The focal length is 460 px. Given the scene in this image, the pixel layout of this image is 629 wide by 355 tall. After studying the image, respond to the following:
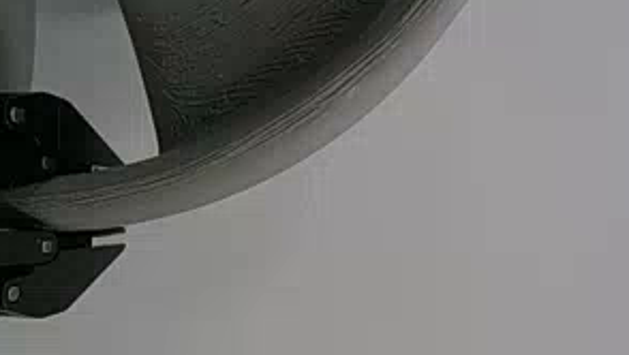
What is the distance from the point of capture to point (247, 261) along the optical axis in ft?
0.806

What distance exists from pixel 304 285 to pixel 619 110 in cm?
19.9

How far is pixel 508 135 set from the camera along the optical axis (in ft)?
0.838

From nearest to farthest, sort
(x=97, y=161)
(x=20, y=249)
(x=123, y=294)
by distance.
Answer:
(x=20, y=249) < (x=97, y=161) < (x=123, y=294)

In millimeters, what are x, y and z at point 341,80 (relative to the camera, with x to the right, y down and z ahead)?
(6, -22, 106)

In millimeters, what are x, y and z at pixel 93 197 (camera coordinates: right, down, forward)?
(-53, 5, 110)

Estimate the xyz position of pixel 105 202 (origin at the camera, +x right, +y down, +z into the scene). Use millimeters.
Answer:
(-50, 6, 110)

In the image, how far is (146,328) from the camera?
0.241m

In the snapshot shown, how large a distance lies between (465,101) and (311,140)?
0.172 metres

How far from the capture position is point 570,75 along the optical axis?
0.852 ft

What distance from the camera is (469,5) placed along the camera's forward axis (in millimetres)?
263

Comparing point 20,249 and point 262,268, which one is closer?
point 20,249

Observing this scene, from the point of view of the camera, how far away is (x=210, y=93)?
127mm

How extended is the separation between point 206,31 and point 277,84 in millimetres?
26

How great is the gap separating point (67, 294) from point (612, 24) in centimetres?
29.7

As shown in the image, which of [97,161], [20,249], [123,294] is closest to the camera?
[20,249]

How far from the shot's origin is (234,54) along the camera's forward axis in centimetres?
12.8

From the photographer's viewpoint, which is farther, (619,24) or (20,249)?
(619,24)

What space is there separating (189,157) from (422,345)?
0.613 ft

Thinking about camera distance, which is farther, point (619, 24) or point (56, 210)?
point (619, 24)

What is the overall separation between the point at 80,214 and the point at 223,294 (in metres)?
0.141

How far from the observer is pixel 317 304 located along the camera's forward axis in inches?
9.61

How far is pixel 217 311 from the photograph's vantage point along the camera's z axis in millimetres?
243
